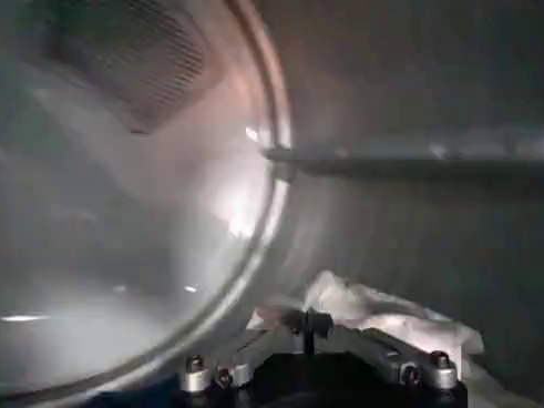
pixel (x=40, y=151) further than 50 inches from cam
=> no
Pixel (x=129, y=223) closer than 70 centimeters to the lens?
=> yes
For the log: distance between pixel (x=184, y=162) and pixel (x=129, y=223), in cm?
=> 12.3 centimeters
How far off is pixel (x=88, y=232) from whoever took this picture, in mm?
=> 534 millimeters
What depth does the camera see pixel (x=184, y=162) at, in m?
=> 0.557 meters
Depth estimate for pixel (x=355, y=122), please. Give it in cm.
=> 46.1 centimeters
